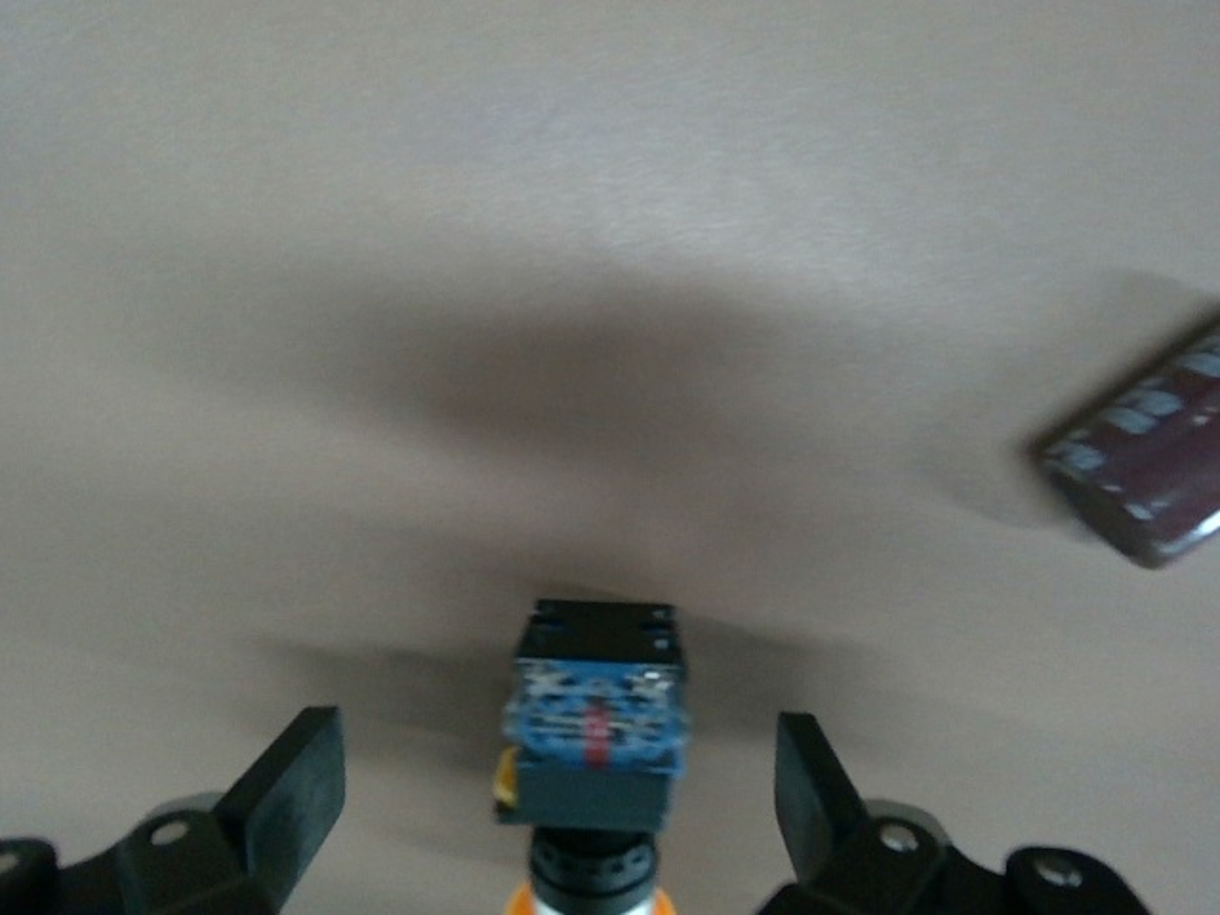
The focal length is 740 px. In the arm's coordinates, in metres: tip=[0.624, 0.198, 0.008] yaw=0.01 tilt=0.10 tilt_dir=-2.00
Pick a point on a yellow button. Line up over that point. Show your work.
Yellow button: pixel (508, 778)
Where the gripper would land: (566, 728)
Offset right in the picture: about -0.011 m
Offset up in the picture: about -0.007 m
Picture right, in the arm's axes = (cos(yaw), sin(yaw)) = (cos(0.01), sin(0.01)) = (1.000, 0.010)
Picture up, in the arm's axes = (-sin(yaw), cos(yaw)) = (-0.010, 1.000)
Move = offset right * picture right + offset up * picture up = -0.011 * (1.000, 0.010) + (-0.007) * (-0.010, 1.000) = (-0.011, -0.007) m
New position = tip + move = (0.624, 0.198) + (-0.011, -0.007) = (0.613, 0.191) m
Distance to move = sqrt((-0.011)^2 + (-0.007)^2) = 0.013 m
Lined up to begin with (within 0.02 m)? 0.013 < 0.02, so yes
